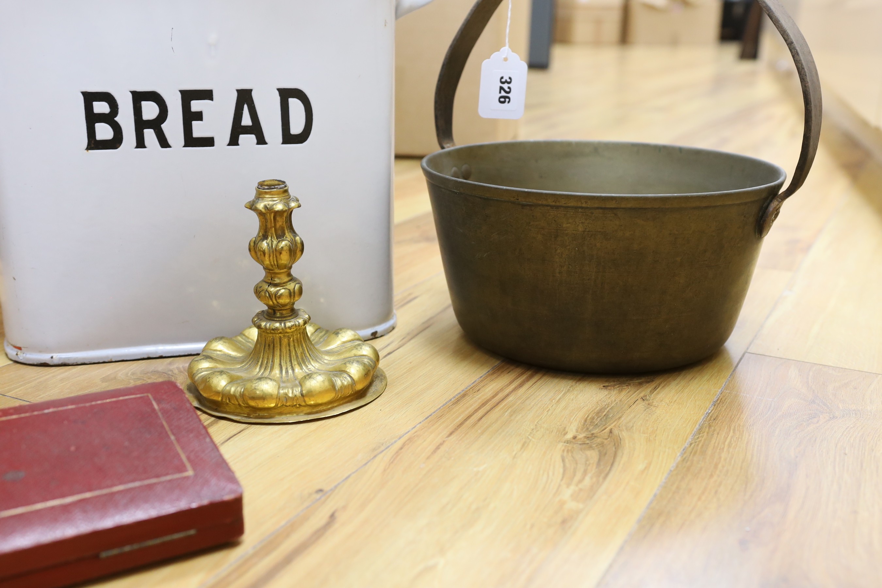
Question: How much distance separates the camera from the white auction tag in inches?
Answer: 36.2 inches

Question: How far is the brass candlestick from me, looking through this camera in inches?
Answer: 31.2 inches

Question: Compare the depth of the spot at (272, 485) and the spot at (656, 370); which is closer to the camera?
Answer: The spot at (272, 485)

